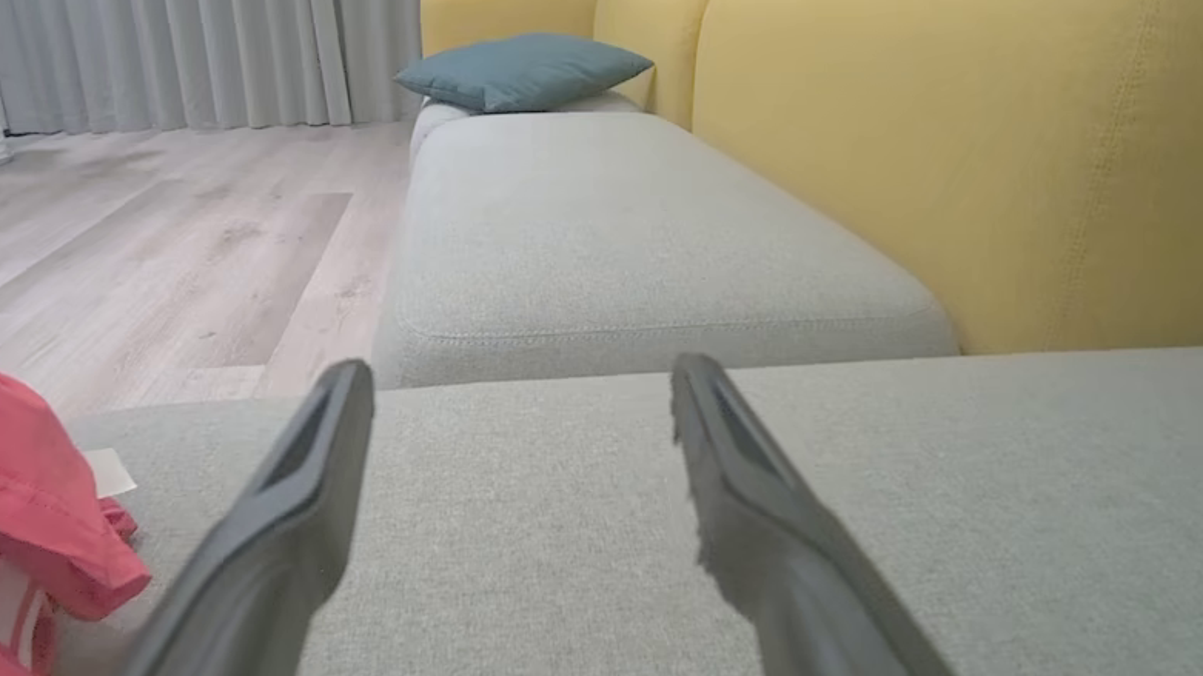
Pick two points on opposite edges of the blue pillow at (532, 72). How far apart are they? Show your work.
Actual span ≈ 57.9 cm
Opposite edges: (410, 90), (643, 57)
Span in the image = √((643 - 410)² + (90 - 57)²) = 235 px
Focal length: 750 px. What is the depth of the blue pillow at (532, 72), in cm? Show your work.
Distance from the camera = focal length × actual span / span in the image = 750 × 57.9 / 235 = 184.8 cm
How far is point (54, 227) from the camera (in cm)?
217.0
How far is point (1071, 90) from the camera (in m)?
0.618
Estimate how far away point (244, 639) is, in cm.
6.6
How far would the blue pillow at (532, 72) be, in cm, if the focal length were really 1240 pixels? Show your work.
Distance from the camera = focal length × actual span / span in the image = 1240 × 57.9 / 235 = 305.5 cm
